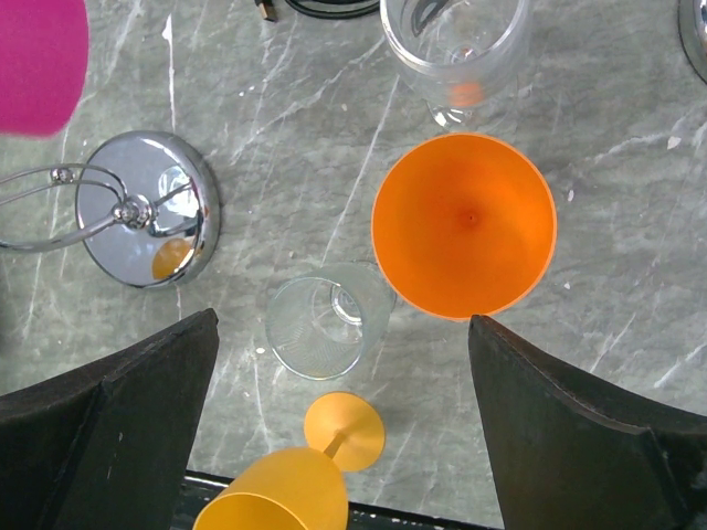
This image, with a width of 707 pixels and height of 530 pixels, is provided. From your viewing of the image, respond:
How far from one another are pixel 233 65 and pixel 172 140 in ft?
0.279

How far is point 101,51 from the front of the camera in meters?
0.445

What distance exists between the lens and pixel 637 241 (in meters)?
0.344

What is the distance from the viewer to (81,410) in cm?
7.9

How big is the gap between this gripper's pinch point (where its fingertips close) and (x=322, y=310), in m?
0.264

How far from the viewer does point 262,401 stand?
44.8cm

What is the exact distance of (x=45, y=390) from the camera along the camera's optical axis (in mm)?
86

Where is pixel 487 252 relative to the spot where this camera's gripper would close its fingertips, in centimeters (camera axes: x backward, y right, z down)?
(-12.8, 8.2, -2.5)

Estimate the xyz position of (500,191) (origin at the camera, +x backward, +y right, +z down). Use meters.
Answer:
(-0.261, 0.081, -0.040)

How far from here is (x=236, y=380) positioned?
0.452 metres

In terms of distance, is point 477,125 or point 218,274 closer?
point 477,125

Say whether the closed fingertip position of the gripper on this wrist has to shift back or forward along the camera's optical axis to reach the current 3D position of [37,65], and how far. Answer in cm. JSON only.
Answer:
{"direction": "forward", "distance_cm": 3.6}

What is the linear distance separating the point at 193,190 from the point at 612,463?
0.403m

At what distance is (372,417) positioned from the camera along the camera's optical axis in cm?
41.7

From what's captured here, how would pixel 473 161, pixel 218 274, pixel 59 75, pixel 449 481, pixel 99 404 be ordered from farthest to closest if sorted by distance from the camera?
pixel 218 274
pixel 449 481
pixel 473 161
pixel 59 75
pixel 99 404

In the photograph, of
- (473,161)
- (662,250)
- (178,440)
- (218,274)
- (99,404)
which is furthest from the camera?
(218,274)

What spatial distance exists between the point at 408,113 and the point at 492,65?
0.597 ft

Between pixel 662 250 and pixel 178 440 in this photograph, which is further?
pixel 662 250

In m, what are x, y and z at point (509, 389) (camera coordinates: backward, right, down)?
(-0.107, 0.035, 0.028)

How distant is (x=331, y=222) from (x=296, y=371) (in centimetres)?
13.4

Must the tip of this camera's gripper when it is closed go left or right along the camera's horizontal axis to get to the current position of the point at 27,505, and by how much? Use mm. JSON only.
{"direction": "left", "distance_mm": 41}

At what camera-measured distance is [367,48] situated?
14.88 inches

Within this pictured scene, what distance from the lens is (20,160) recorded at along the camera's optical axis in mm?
488

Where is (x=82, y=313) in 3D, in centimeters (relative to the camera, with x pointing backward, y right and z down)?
(-49.2, -27.8, 4.9)

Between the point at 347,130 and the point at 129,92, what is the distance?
0.214 m

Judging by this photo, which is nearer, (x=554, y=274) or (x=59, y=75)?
(x=59, y=75)

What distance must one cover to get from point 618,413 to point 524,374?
25 mm
